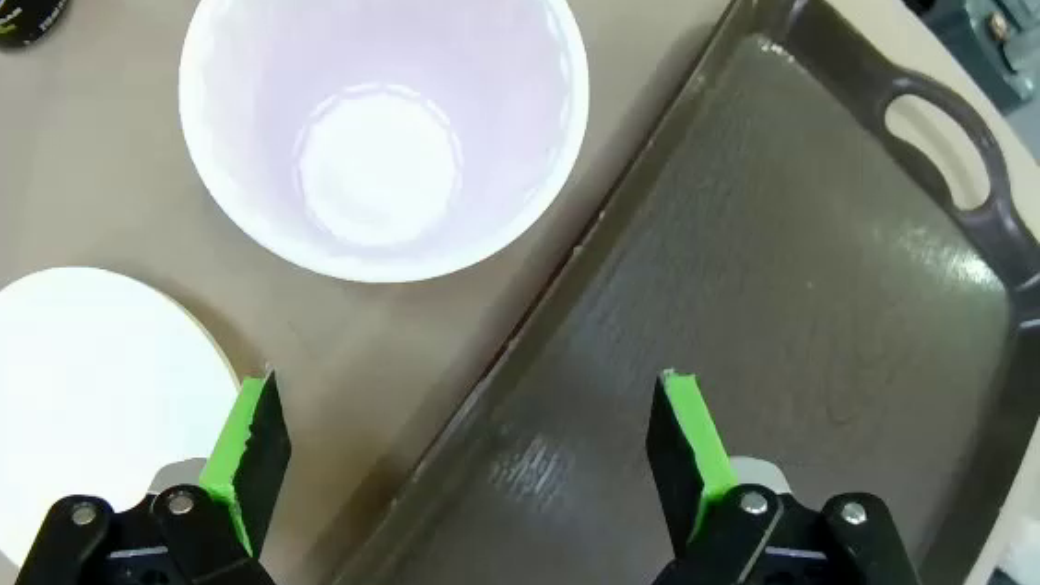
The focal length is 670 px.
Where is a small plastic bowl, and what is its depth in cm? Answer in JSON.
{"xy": [386, 76], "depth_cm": 24.1}
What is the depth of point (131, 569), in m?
0.084
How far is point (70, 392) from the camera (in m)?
0.182
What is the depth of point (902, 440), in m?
0.262
